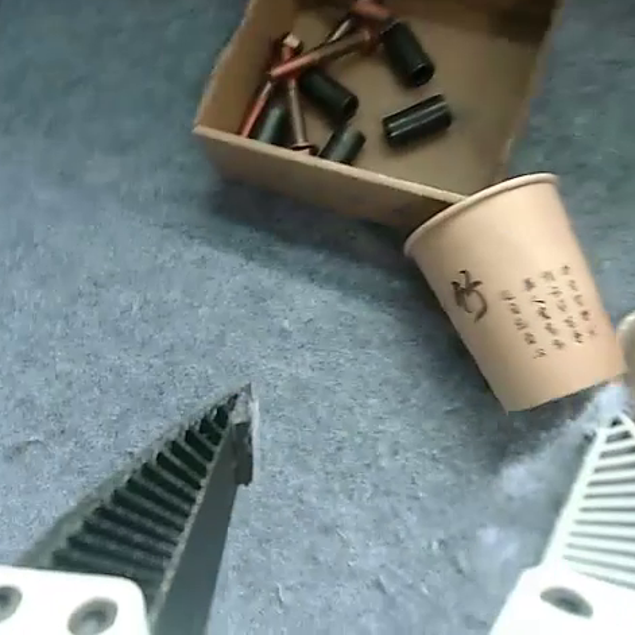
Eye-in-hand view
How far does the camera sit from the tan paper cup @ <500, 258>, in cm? 24.4 cm from the camera.
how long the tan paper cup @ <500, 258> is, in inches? Around 3.4 in, longest side.
